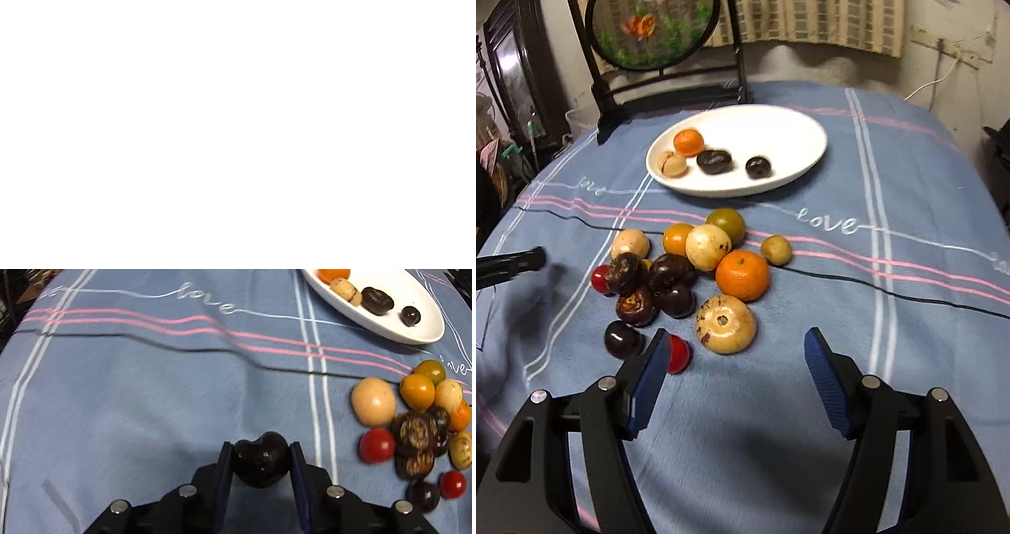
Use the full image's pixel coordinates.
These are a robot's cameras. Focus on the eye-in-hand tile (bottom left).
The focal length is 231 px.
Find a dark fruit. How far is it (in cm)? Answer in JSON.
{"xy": [260, 465], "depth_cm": 10.8}
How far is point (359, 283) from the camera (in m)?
0.310
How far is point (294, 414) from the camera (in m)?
0.187
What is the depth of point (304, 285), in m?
0.277
